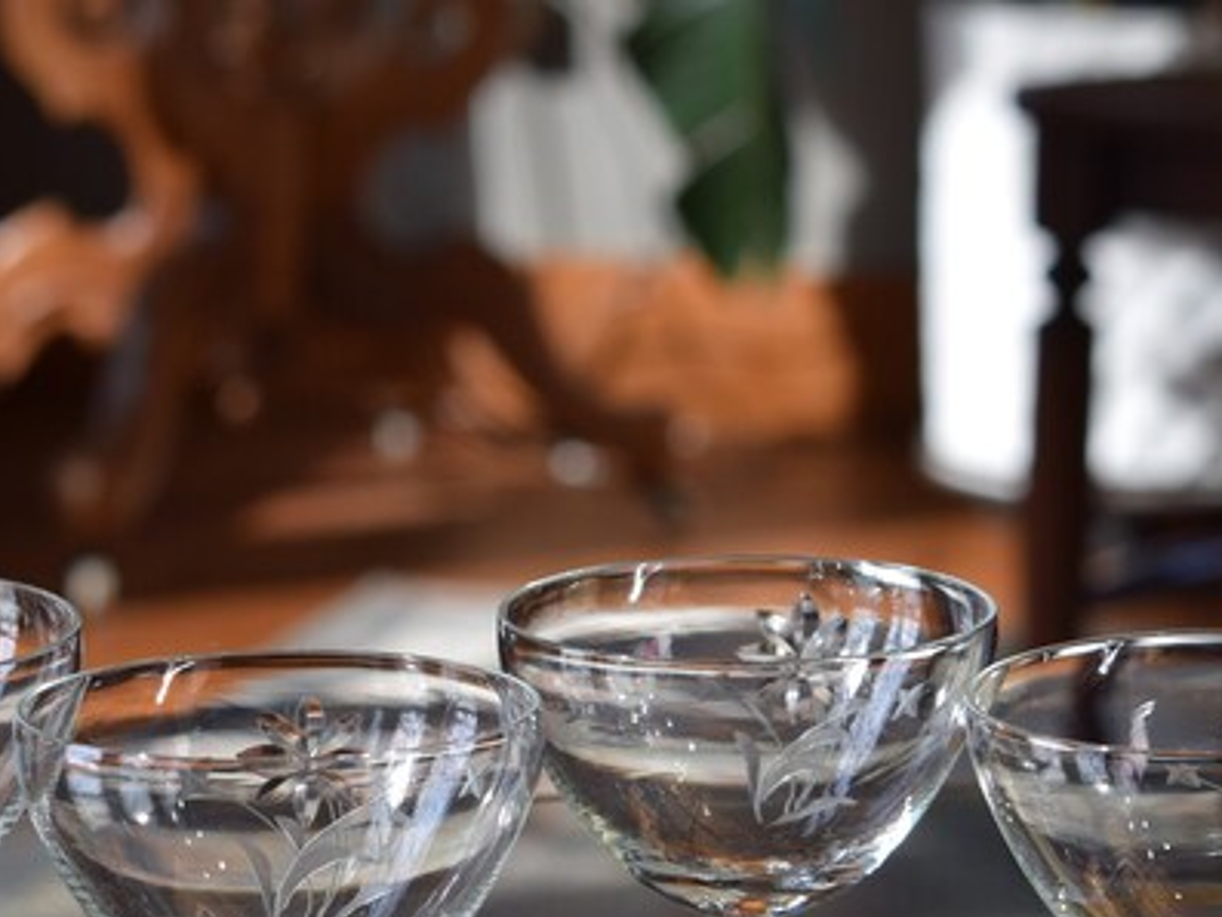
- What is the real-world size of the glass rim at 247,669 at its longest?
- I'd put the glass rim at 247,669 at 3.3 inches.
